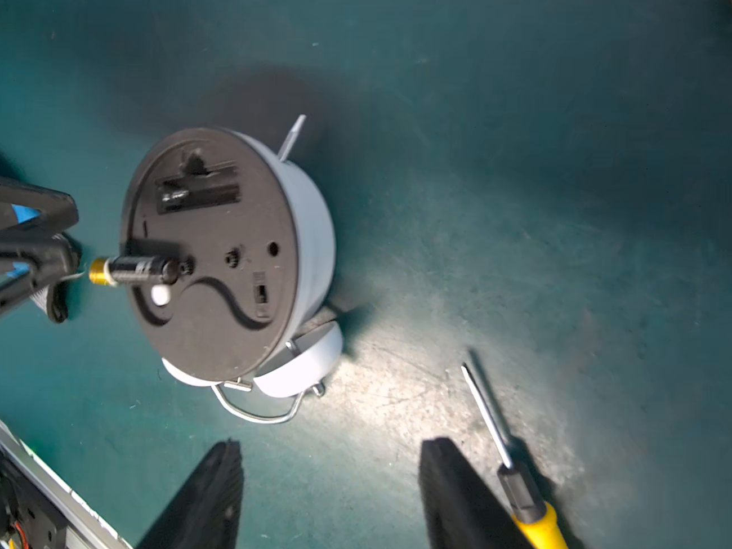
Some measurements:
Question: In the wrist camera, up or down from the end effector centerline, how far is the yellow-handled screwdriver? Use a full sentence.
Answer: In the tool frame, the up-or-down offset from the tool line to the yellow-handled screwdriver is 8.3 centimetres down.

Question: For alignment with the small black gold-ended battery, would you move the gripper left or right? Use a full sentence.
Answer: To reach the small black gold-ended battery, the hand has to go left.

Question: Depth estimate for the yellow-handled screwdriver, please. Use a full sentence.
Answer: The yellow-handled screwdriver appears at a camera distance of 16.7 centimetres.

